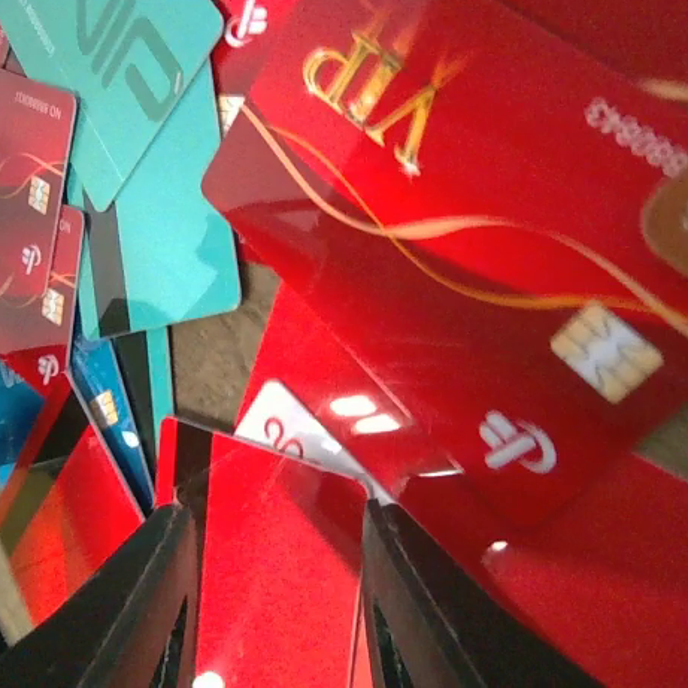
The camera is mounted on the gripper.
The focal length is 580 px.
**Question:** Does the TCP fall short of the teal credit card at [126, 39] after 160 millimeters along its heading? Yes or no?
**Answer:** no

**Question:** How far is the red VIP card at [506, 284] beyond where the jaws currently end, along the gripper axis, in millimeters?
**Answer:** approximately 7 millimeters

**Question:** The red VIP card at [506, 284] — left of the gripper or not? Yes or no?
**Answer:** no

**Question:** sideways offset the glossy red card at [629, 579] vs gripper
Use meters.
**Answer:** right 0.046 meters

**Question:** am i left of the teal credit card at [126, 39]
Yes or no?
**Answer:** no

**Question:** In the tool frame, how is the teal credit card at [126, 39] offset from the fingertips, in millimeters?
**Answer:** left 36 millimeters / up 76 millimeters / forward 76 millimeters

